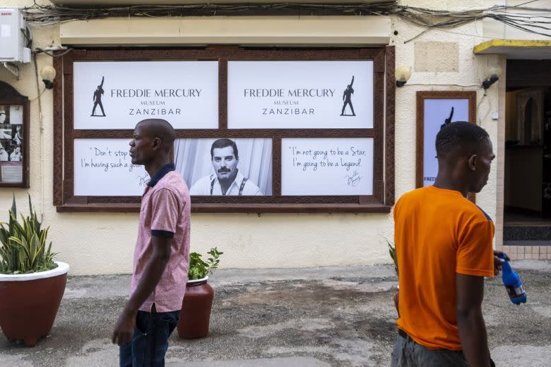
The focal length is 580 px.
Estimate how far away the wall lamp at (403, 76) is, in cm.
796.9
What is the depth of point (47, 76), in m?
7.957
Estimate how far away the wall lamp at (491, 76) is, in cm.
793.0
